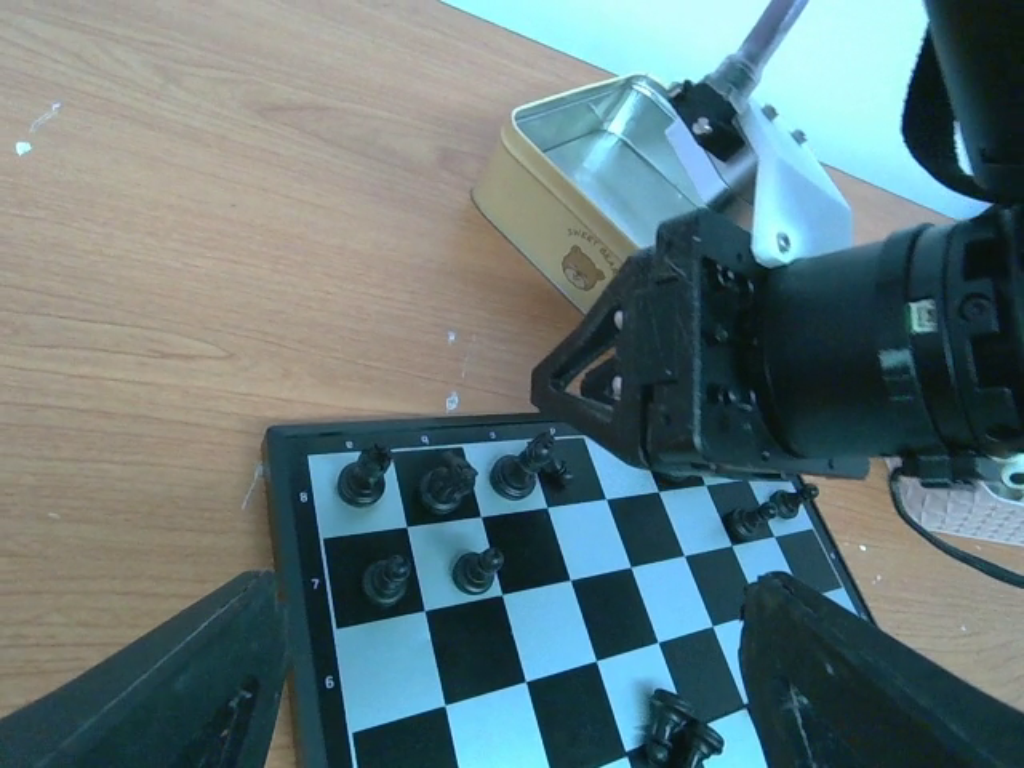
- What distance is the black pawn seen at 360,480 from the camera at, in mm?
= 226
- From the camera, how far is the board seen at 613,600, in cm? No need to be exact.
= 26
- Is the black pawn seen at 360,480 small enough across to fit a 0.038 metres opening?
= Yes
